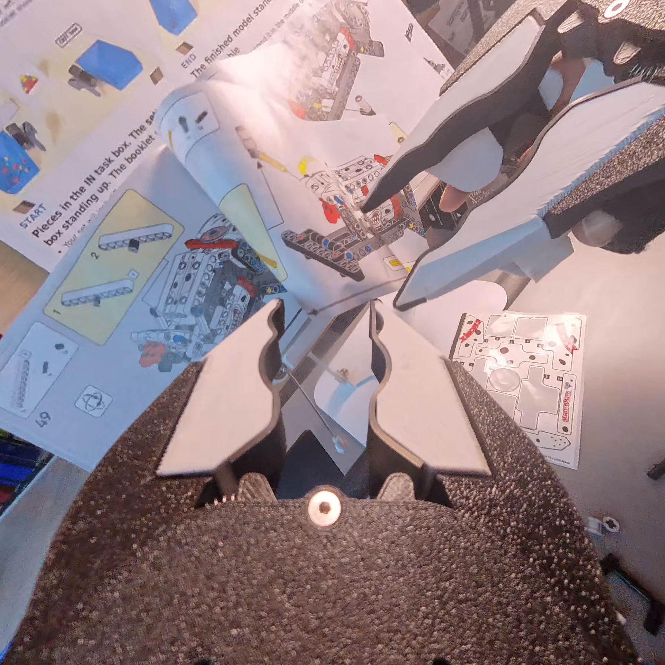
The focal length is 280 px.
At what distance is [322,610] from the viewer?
4.1cm

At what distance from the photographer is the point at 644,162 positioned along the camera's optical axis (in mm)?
77

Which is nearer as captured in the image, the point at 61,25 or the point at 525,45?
the point at 525,45

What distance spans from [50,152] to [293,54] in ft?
0.510

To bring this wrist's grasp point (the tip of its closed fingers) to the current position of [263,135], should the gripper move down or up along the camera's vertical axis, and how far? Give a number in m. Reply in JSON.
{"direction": "up", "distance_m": 0.085}

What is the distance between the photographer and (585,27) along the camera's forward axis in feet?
0.329

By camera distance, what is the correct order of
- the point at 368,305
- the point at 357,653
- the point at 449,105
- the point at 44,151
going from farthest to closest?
the point at 368,305
the point at 44,151
the point at 449,105
the point at 357,653

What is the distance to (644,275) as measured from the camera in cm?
23.4

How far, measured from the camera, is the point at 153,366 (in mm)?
171

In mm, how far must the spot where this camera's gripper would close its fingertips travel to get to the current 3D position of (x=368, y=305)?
269

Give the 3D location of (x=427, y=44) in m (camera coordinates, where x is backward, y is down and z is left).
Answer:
(-0.210, -0.217, -0.072)

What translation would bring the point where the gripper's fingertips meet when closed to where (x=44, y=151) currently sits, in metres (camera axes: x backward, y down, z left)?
(-0.003, -0.087, 0.161)

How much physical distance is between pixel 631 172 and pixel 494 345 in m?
0.213

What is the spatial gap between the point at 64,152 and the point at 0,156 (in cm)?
3.0

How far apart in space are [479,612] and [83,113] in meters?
0.262

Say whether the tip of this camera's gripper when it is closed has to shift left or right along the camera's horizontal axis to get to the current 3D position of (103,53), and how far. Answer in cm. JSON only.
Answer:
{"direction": "left", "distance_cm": 13.2}

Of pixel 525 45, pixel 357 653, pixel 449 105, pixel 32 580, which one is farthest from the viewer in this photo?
pixel 32 580

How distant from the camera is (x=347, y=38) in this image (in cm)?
18.9

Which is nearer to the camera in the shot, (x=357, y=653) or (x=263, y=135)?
(x=357, y=653)

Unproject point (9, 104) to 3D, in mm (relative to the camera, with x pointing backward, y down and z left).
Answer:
(-151, -124, 175)

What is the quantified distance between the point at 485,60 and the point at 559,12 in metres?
0.026

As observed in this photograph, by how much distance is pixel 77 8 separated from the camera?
15.8 centimetres

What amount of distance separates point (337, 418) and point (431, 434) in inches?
10.78

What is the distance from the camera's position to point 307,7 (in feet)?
0.600

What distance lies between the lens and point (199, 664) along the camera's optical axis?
36mm

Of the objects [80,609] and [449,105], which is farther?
[449,105]

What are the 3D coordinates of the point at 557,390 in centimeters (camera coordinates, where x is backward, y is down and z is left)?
(-22.5, 4.7, -18.1)
